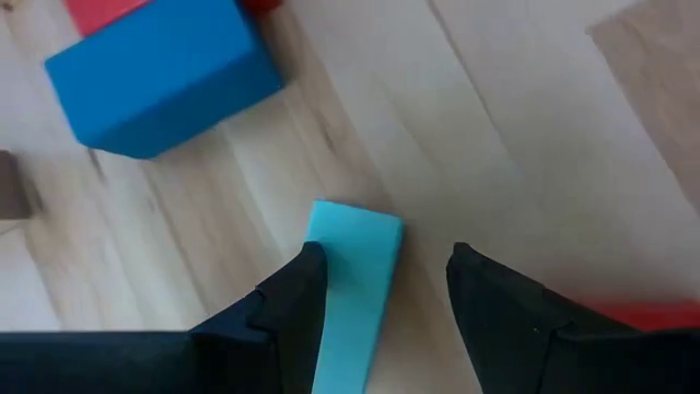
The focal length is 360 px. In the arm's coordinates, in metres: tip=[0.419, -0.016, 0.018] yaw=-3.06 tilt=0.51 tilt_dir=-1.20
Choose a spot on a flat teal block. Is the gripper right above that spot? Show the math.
Flat teal block: at (352, 273)
Going straight down, the gripper lands at: (386, 262)
Error right in the picture: about -0.009 m
Error up in the picture: about -0.003 m
Picture right, in the arm's axes = (cos(yaw), sin(yaw)) = (cos(-3.06), sin(-3.06)) = (-0.997, -0.082)
Picture up, in the arm's axes = (-sin(yaw), cos(yaw)) = (0.082, -0.997)
Move = error right * picture right + error up * picture up = -0.009 * (-0.997, -0.082) + (-0.003) * (0.082, -0.997) = (0.009, 0.004) m
Target = tip + move = (0.419, -0.016) + (0.009, 0.004) = (0.428, -0.012) m
Distance to move = sqrt(0.009^2 + 0.004^2) = 0.010 m
Lined up (within 0.02 m)? 0.010 < 0.02, so yes
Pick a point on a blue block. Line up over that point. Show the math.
Blue block: at (164, 71)
Going straight down, the gripper lands at: (386, 262)
Error right in the picture: about -0.061 m
Error up in the picture: about 0.054 m
Picture right, in the arm's axes = (cos(yaw), sin(yaw)) = (cos(-3.06), sin(-3.06)) = (-0.997, -0.082)
Picture up, in the arm's axes = (-sin(yaw), cos(yaw)) = (0.082, -0.997)
Move = error right * picture right + error up * picture up = -0.061 * (-0.997, -0.082) + 0.054 * (0.082, -0.997) = (0.065, -0.049) m
Target = tip + move = (0.419, -0.016) + (0.065, -0.049) = (0.484, -0.065) m
Distance to move = sqrt(0.065^2 + (-0.049)^2) = 0.081 m
Lined up to begin with (within 0.02 m)? 0.081 >= 0.02, so no
